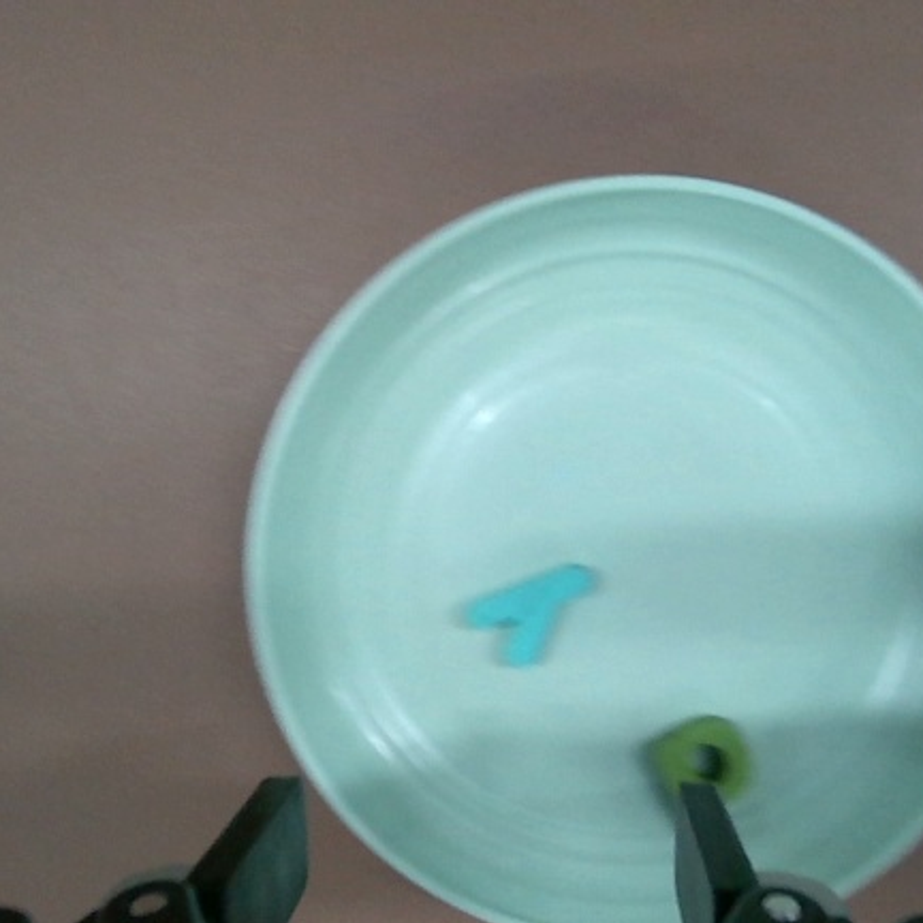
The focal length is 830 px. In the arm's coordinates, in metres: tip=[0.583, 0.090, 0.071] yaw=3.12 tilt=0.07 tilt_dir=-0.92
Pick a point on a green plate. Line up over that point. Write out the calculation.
Green plate: pixel (665, 385)
Going straight down, the gripper lands at: (520, 712)
Offset right in the picture ≈ 0.041 m
Offset up in the picture ≈ 0.091 m
Picture right, in the arm's axes = (cos(yaw), sin(yaw)) = (cos(3.12), sin(3.12)) = (-1.000, 0.022)
Picture up, in the arm's axes = (-sin(yaw), cos(yaw)) = (-0.022, -1.000)
Move = offset right · picture right + offset up · picture up = 0.041 · (-1.000, 0.022) + 0.091 · (-0.022, -1.000) = (-0.043, -0.090) m
New position = tip + move = (0.583, 0.090) + (-0.043, -0.090) = (0.540, 0.000) m
Length of the move = √((-0.043)² + (-0.090)²) = 0.100 m
Lined up before moving (within 0.02 m)? 0.100 ≥ 0.02, so no
